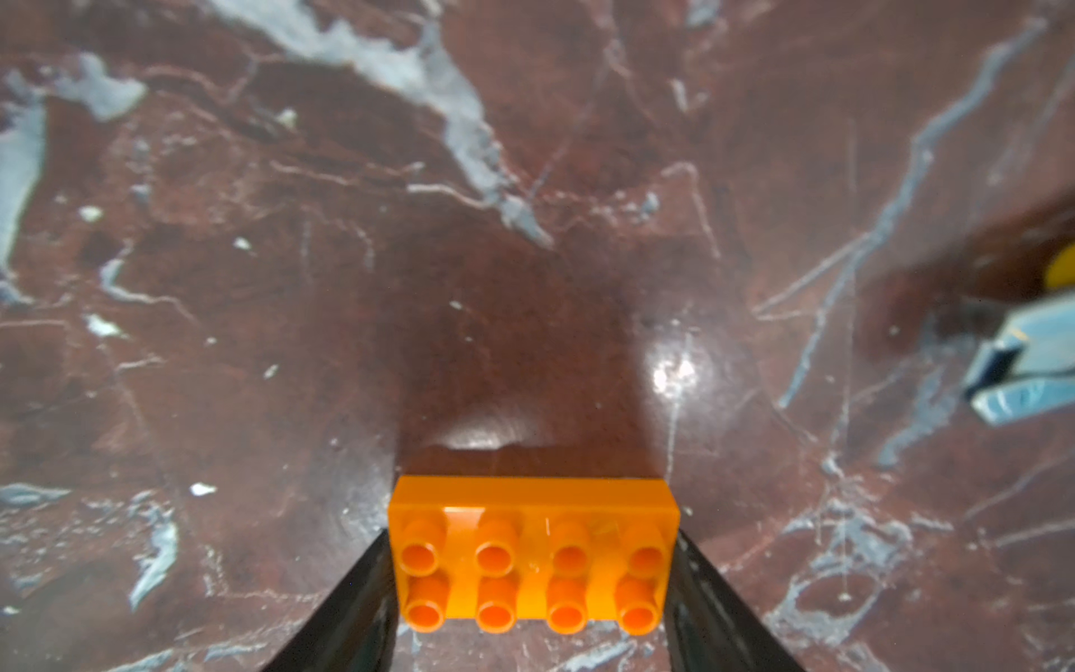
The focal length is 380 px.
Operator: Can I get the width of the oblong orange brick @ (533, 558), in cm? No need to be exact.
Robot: 3 cm
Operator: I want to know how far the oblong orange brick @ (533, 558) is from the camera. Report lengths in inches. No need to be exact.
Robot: 3 in
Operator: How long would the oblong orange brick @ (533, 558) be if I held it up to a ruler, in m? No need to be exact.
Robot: 0.06 m
